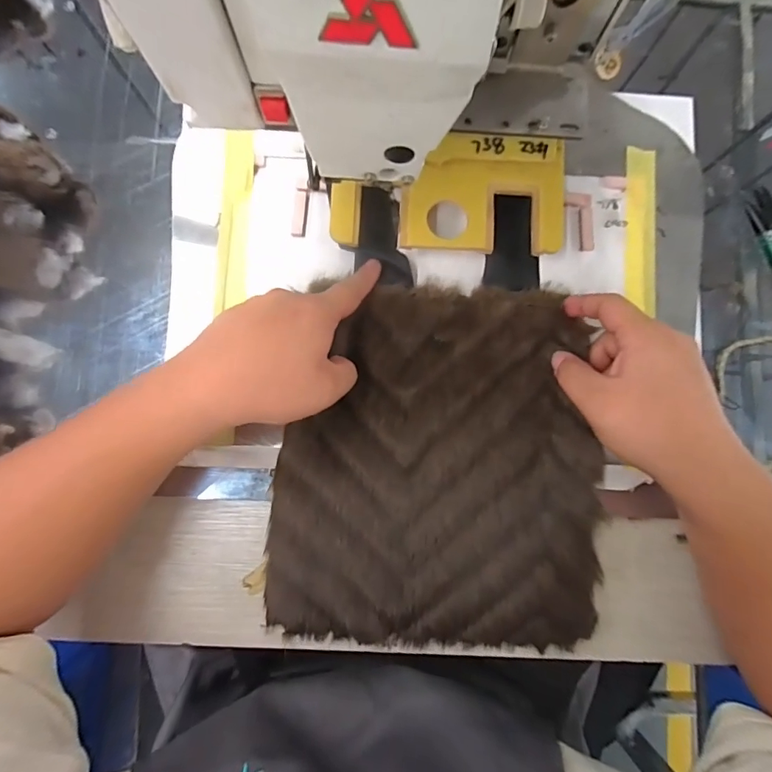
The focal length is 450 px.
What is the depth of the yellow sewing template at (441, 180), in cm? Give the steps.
Endpoints: (330, 190), (564, 199)
True size ≈ 18.6 cm
Size in the image = √((564 − 330)² + (199 − 190)²) = 234 px
Depth = focal length × true size ÷ size in the image = 450 × 18.6 ÷ 234 = 35.8 cm
